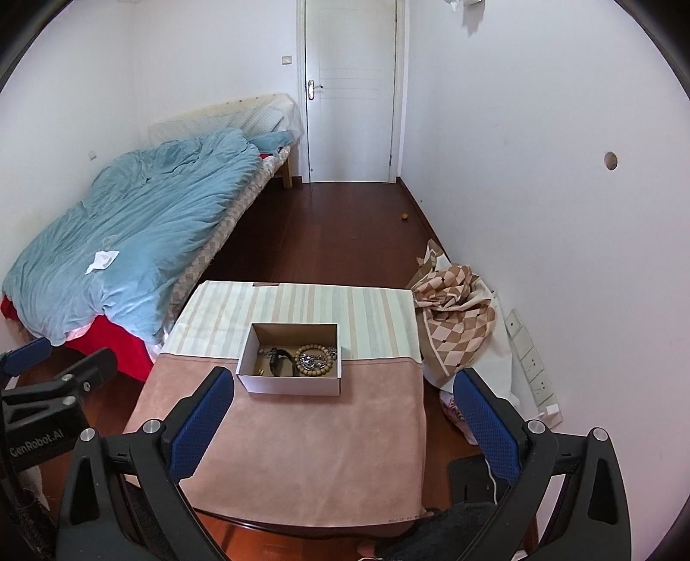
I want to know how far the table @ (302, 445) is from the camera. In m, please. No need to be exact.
Around 0.39 meters.

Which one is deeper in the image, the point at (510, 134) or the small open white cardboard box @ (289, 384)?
The point at (510, 134).

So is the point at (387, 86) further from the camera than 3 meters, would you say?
No.

